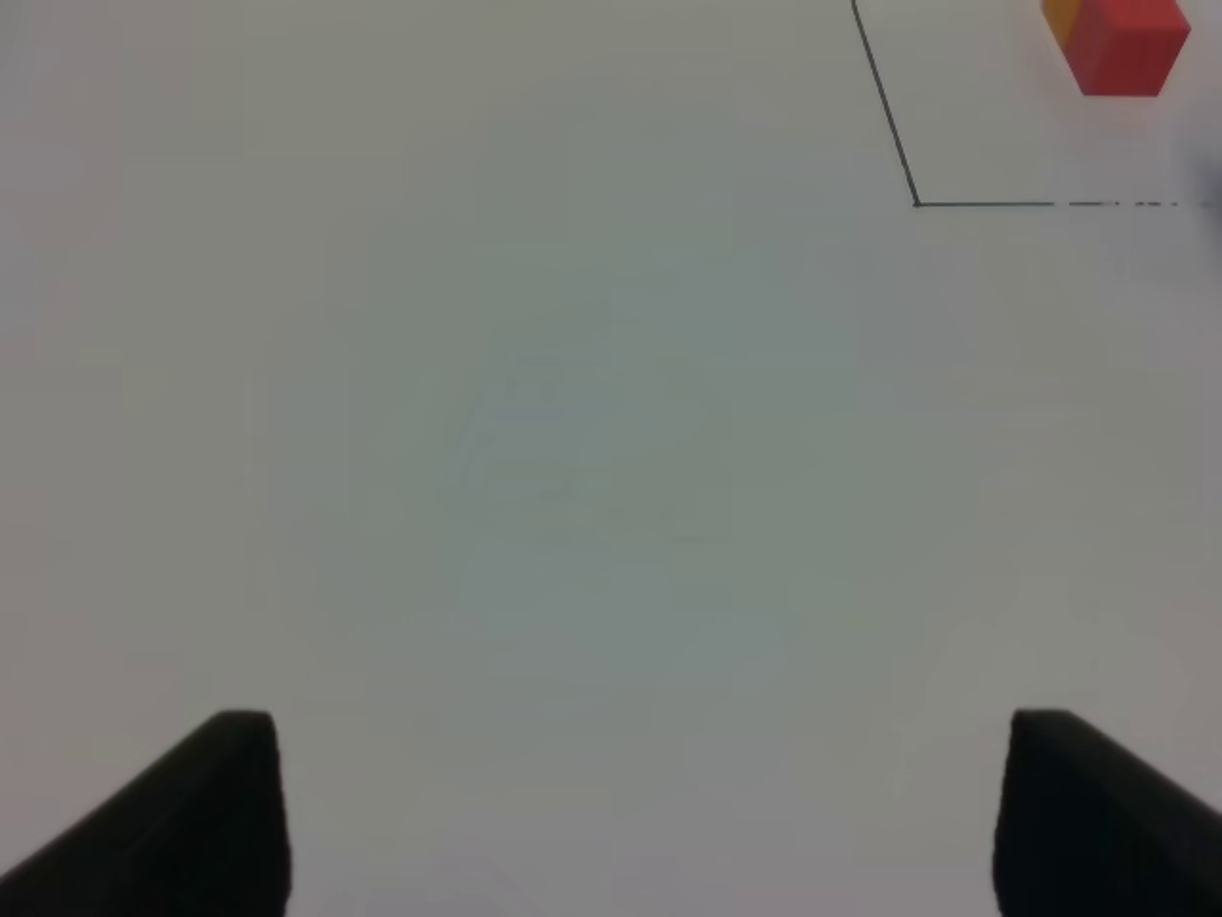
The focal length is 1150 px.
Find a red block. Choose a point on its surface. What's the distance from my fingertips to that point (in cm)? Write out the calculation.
Where the fingertips would meet: at (653, 748), depth ≈ 12.4 cm
Red block: at (1127, 42), depth ≈ 55.4 cm
Ahead = object depth - fingertip depth = 55.4 - 12.4 = 43.0 cm
Right of the fingertips ≈ 23.6 cm
Down from the fingertips ≈ -23.0 cm
Distance = √(ahead² + right² + down²) = √(43.0² + 23.6² + (-23.0)²) = 54.2 cm
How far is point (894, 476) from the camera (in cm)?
43.2
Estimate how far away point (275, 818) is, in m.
0.123
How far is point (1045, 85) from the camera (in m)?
0.585
